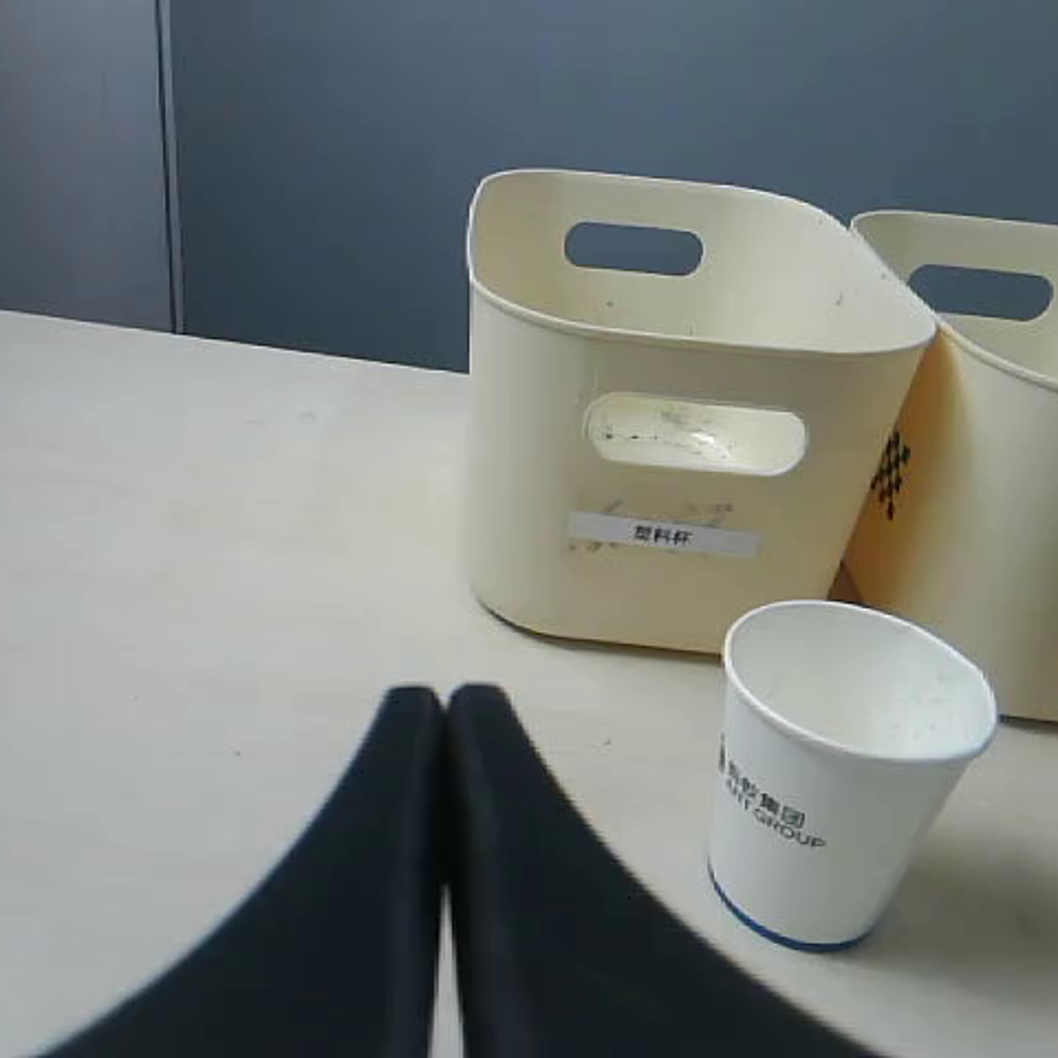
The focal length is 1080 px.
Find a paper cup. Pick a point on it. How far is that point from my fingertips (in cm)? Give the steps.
Where the fingertips would meet: pixel (445, 769), depth: about 12.0 cm
Paper cup: pixel (843, 772), depth: about 30.9 cm
Ahead = object depth - fingertip depth = 30.9 - 12.0 = 18.9 cm
Right of the fingertips: about 11.5 cm
Down from the fingertips: about 5.1 cm
Distance = sqrt(ahead^2 + right^2 + down^2) = sqrt(18.9^2 + 11.5^2 + 5.1^2) = 22.7 cm
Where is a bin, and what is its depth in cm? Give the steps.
Pixel: (523, 463)
Edges: (473, 394), (887, 438)
Apparent size = sqrt((887 - 473)^2 + (438 - 394)^2) = 416 px
Real size: about 16.8 cm
Distance from the camera = focal length * real size / apparent size = 1080 * 16.8 / 416 = 43.6 cm
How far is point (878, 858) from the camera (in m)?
0.326
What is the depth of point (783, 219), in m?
0.606
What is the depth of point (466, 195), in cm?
101.9
